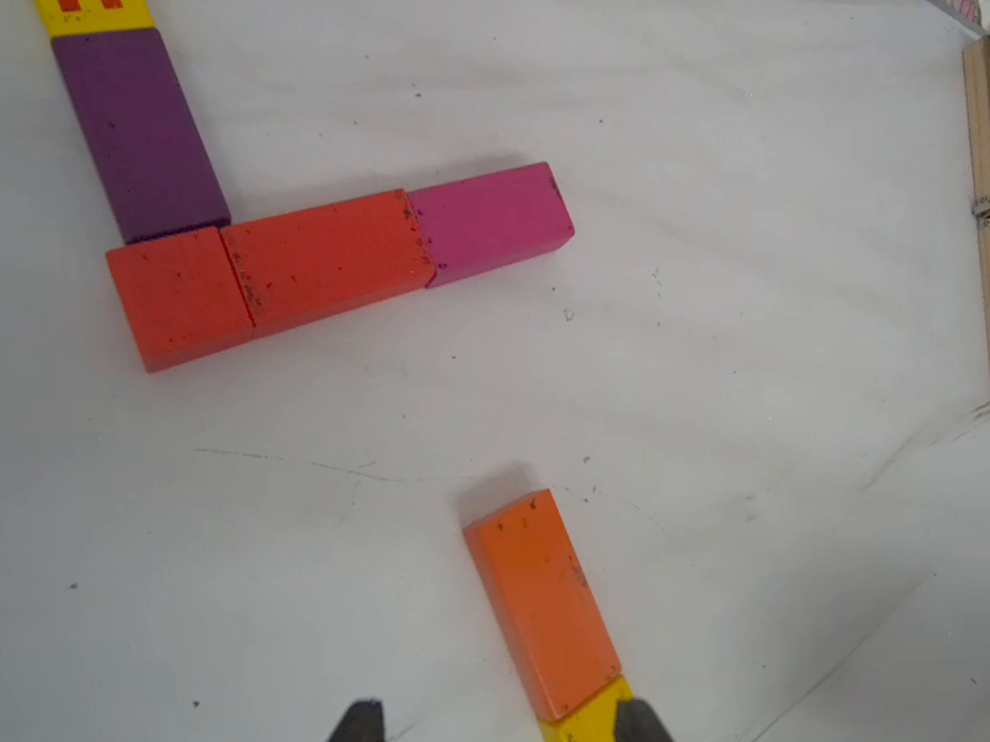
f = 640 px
Not the length, the width: how wide is the orange block at [563, 652] in m? Digits only.
Answer: 0.030
What does the purple block at [127, 96] measure lengthwise in m? Digits only.
Answer: 0.059
